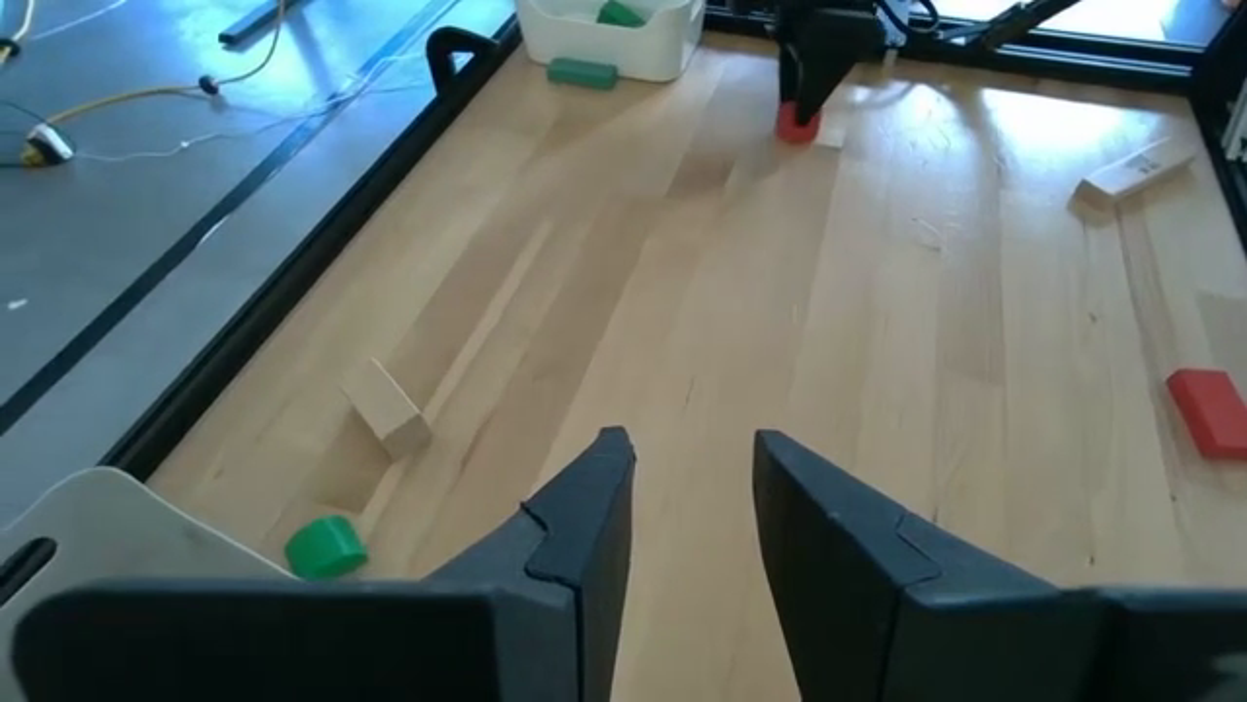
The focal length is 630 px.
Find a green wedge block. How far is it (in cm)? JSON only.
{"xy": [569, 71], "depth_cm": 68.0}
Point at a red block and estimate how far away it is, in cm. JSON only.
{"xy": [1201, 389], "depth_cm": 41.8}
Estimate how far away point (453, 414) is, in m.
0.430
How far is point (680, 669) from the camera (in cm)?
32.9
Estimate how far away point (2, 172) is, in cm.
203.3
